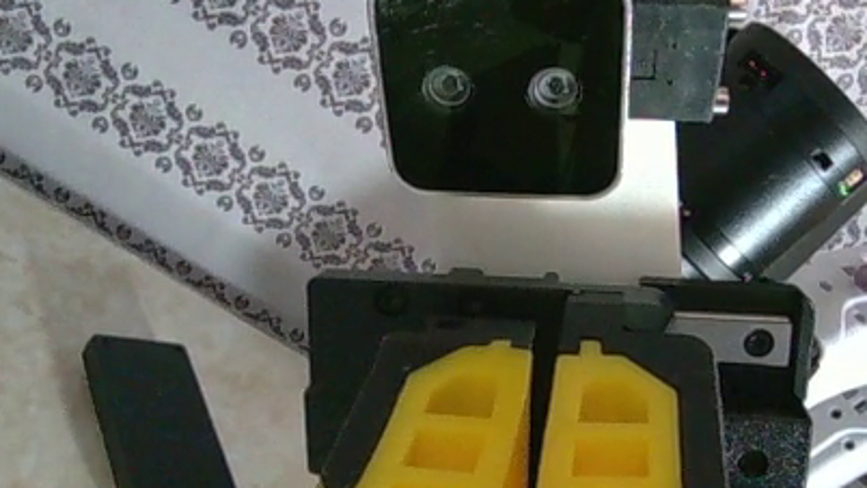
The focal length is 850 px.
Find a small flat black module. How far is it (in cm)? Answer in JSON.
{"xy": [162, 432], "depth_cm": 53.2}
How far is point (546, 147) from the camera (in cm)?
15.3
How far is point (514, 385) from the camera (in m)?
0.134
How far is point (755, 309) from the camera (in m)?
0.171
